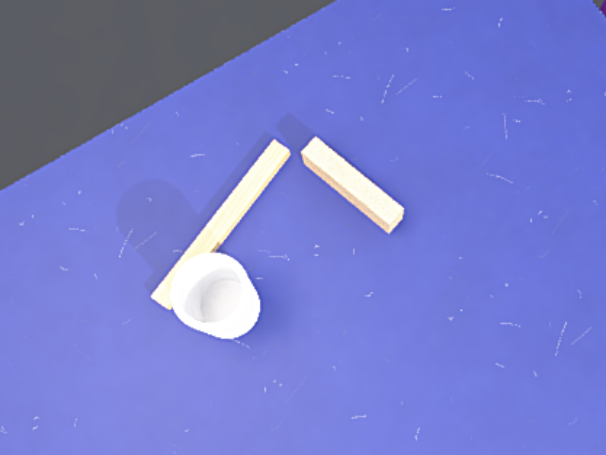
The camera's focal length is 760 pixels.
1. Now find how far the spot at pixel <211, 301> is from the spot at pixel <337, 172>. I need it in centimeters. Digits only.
13.6
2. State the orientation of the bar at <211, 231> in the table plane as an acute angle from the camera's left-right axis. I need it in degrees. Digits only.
53
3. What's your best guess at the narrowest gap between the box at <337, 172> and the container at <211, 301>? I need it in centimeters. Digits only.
9.8
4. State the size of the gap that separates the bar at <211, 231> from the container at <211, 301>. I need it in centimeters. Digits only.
1.0
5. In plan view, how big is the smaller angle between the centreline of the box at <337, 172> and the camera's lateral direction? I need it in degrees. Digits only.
42
